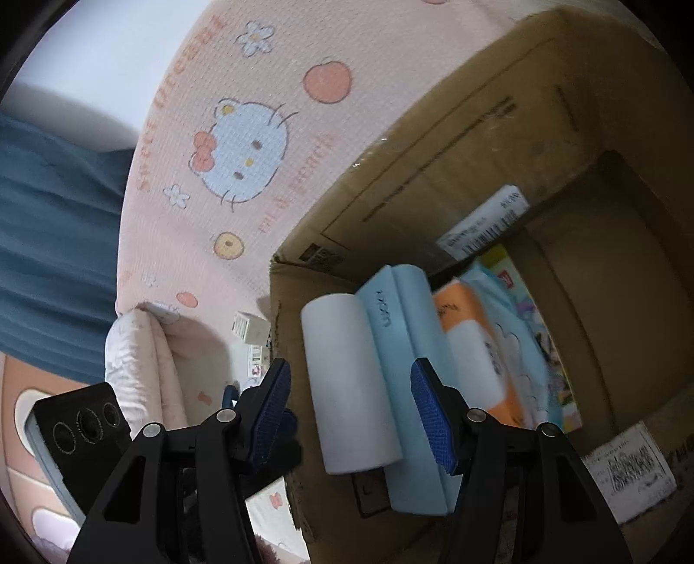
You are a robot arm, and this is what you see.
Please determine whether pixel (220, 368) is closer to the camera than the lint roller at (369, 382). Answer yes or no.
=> No.
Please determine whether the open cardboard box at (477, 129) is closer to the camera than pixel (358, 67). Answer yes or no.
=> Yes.
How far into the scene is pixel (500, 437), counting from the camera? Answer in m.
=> 0.061 m.
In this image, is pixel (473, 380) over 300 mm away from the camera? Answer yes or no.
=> No.
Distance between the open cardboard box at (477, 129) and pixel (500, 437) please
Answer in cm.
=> 16.2 cm.
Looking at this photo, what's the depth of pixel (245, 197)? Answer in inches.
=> 16.0 in.
